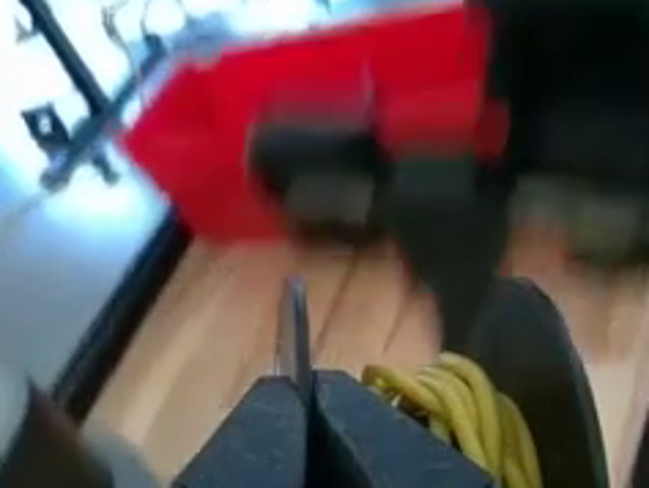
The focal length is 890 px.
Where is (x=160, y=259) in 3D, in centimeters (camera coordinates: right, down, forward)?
(-12.2, 1.1, 63.9)

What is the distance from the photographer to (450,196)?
0.756 feet

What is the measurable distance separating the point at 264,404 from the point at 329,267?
0.48 meters

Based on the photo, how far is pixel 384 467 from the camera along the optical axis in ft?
0.25

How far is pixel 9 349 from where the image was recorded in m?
2.23

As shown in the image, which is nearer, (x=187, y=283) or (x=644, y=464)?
(x=644, y=464)

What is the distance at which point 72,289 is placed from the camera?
2.34m

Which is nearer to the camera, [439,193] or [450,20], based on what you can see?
[439,193]

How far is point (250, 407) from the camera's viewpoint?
90 millimetres

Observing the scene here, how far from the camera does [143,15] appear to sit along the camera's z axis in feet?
11.30

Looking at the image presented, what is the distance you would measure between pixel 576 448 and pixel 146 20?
11.527ft

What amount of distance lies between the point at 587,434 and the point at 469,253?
0.337 feet

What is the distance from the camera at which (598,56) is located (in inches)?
7.82

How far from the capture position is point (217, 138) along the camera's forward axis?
1.789ft

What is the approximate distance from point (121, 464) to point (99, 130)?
279.4 cm

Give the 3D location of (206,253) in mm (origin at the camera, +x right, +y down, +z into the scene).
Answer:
(-87, 7, 640)

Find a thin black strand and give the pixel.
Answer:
[288,333]
